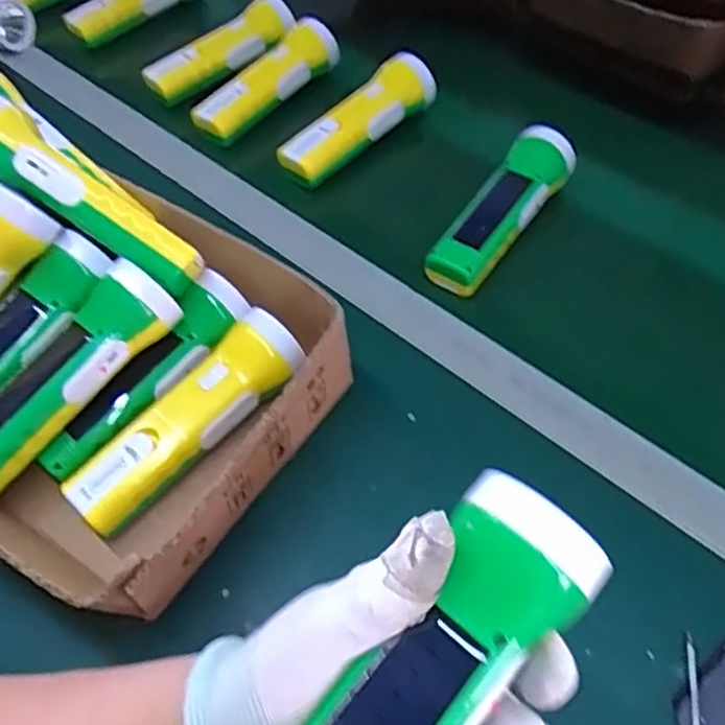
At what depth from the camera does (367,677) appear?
22.8 cm

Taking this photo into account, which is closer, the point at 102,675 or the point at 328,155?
the point at 102,675

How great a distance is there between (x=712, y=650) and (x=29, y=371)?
429mm

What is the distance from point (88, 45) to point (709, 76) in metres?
0.68

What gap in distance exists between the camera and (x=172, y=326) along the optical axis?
45.8 cm

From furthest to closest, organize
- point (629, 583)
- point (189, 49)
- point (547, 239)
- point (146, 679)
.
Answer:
point (189, 49)
point (547, 239)
point (629, 583)
point (146, 679)

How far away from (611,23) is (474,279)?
35.0cm

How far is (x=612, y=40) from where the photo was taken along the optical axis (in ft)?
2.31

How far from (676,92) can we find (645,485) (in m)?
0.45

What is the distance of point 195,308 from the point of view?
46.7 centimetres

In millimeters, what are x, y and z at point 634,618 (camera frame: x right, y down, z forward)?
(154, 145, 392)

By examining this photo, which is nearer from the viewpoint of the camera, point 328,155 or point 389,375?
point 389,375

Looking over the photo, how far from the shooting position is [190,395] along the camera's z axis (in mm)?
445

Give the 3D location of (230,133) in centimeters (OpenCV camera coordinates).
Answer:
(-12.9, -22.4, 67.8)

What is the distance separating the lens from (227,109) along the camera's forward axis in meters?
0.67

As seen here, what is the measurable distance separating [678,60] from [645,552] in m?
0.50

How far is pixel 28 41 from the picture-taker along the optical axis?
2.630ft

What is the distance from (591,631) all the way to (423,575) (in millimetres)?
219

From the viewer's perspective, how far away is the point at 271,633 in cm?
24.5

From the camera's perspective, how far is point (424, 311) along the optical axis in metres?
0.52

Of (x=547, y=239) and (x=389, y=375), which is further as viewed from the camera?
(x=547, y=239)

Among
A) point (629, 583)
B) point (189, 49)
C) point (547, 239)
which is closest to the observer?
point (629, 583)

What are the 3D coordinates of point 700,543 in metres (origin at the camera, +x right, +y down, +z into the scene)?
(0.203, 0.109, 0.417)
